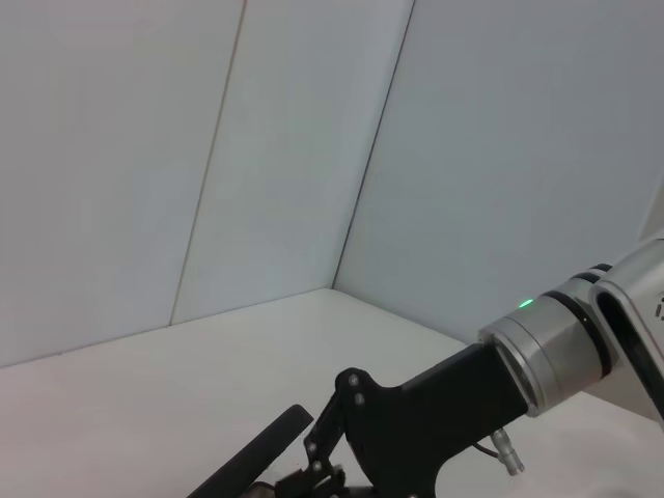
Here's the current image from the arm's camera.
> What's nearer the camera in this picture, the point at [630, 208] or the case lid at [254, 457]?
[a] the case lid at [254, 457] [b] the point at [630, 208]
a
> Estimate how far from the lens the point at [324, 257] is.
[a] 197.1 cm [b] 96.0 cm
b
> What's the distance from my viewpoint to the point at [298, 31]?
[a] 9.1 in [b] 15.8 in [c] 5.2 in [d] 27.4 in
d
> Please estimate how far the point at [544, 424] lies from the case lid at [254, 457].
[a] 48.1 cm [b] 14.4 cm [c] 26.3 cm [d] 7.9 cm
a
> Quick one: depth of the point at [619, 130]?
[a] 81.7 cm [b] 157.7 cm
a
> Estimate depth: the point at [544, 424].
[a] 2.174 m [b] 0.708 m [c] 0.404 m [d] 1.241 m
b
